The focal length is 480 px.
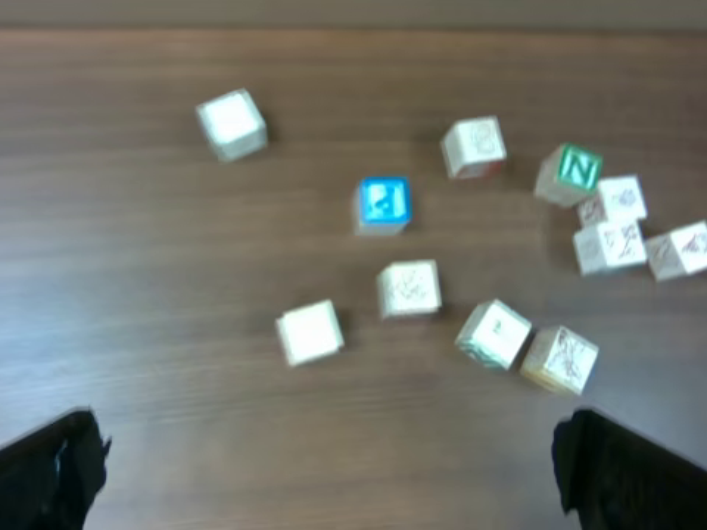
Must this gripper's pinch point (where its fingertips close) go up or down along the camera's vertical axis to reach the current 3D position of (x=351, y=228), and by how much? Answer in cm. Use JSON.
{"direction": "up", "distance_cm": 5.9}

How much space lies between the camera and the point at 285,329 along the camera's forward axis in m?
0.286

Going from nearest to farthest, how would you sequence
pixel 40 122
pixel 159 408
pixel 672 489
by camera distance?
1. pixel 672 489
2. pixel 159 408
3. pixel 40 122

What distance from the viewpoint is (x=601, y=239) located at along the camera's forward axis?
1.064 ft

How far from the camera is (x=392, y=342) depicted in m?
0.322

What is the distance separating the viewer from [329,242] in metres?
0.332

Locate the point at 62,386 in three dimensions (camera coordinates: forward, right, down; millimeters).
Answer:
(291, -182, 76)

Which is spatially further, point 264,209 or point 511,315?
point 264,209

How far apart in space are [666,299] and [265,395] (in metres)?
0.294

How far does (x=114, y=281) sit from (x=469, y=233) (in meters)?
0.246

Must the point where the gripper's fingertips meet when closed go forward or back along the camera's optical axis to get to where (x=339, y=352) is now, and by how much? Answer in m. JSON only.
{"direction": "forward", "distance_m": 0.221}

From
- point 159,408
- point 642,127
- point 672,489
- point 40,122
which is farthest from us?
point 642,127

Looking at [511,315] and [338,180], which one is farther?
[338,180]

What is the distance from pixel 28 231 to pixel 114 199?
5.9 centimetres

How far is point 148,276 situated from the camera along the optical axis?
313mm

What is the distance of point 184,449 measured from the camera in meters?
0.292

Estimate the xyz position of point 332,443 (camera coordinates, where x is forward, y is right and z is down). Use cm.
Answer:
(30.3, -1.4, 11.4)

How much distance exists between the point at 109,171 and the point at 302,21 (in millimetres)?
182

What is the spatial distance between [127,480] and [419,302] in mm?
209

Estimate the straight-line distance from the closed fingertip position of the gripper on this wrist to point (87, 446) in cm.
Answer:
4.7

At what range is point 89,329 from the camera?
301 mm

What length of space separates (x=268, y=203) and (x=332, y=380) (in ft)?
0.421

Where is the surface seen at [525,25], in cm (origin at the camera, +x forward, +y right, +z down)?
(38.9, 13.8, -19.3)

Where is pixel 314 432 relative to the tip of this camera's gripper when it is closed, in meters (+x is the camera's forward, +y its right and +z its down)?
(0.208, -0.021, 0.072)

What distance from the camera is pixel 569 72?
389 millimetres

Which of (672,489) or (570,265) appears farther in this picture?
(570,265)

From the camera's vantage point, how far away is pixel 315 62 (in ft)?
1.194
